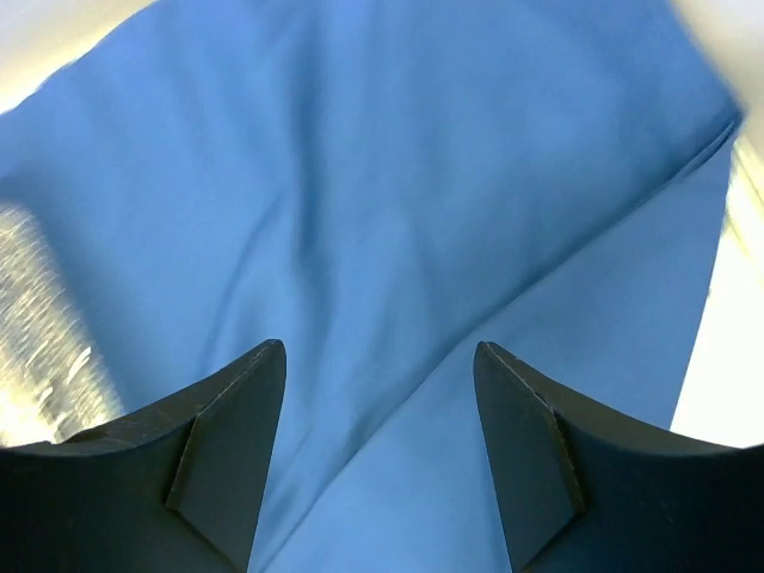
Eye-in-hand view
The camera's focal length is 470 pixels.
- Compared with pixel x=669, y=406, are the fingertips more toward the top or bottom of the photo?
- Top.
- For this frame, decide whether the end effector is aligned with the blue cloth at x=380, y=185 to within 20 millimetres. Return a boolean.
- False
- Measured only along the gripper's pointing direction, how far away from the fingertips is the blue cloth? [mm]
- 142 millimetres.
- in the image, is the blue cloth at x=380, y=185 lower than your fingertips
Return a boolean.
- False.
